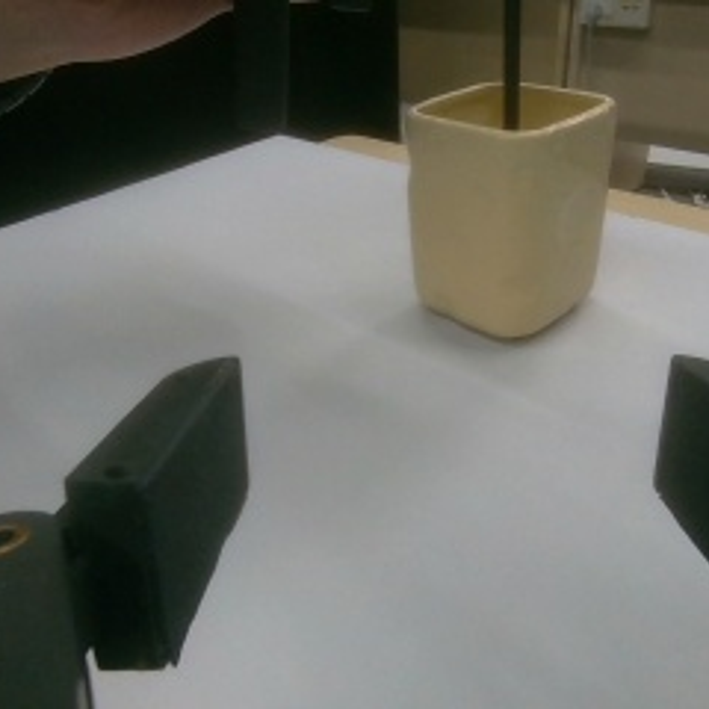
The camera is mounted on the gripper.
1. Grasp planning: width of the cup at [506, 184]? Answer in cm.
9.7 centimeters
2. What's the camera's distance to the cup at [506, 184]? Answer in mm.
284 millimeters
